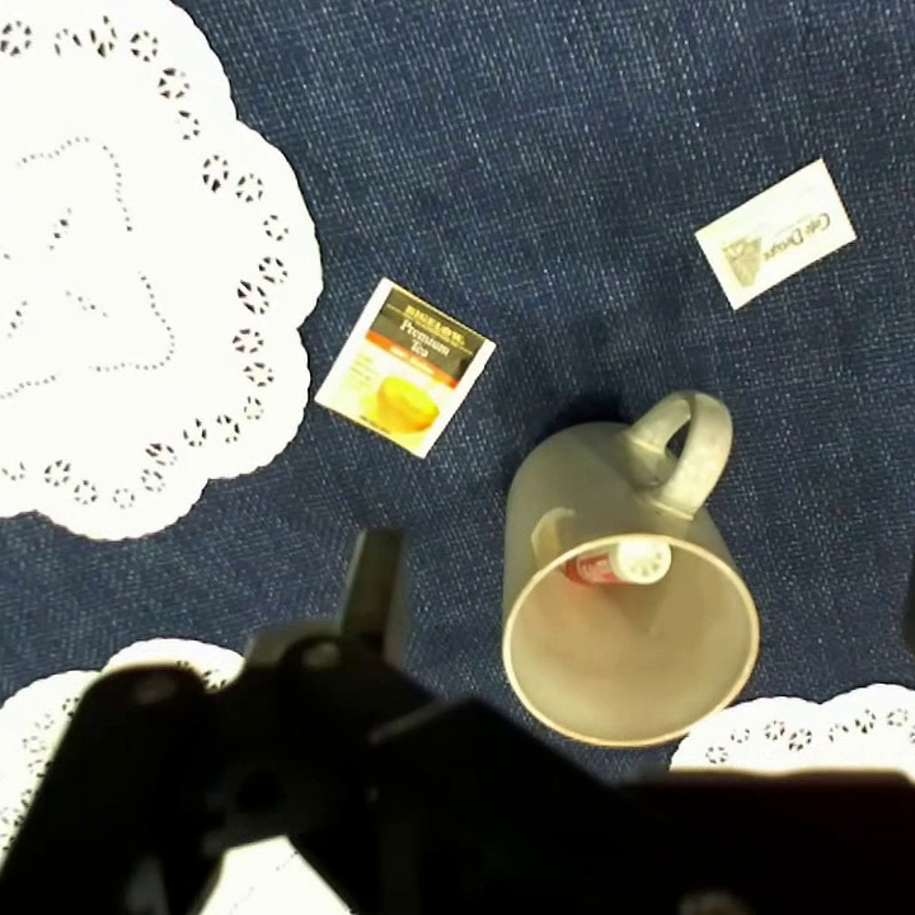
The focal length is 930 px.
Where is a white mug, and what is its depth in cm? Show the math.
Pixel: (567, 488)
Edges: (600, 422), (645, 745)
Apparent size = √((645 − 600)² + (745 − 422)²) = 326 px
True size ≈ 13.5 cm
Distance = focal length × true size ÷ apparent size = 930 × 13.5 ÷ 326 = 38.5 cm
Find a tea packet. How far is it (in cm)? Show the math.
Pixel: (404, 370)
Edges: (371, 431), (439, 310)
Apparent size = √((439 − 371)² + (431 − 310)²) = 139 px
True size ≈ 6.3 cm
Distance = focal length × true size ÷ apparent size = 930 × 6.3 ÷ 139 = 42.2 cm
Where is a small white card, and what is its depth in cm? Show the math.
Pixel: (777, 234)
Edges: (713, 271), (839, 197)
Apparent size = √((839 − 713)² + (271 − 197)²) = 146 px
True size ≈ 5.8 cm
Distance = focal length × true size ÷ apparent size = 930 × 5.8 ÷ 146 = 36.9 cm
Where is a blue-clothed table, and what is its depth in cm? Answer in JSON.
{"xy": [866, 407], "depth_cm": 42.3}
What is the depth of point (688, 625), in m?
0.374
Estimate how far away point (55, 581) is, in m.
0.459
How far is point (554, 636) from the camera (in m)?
0.383
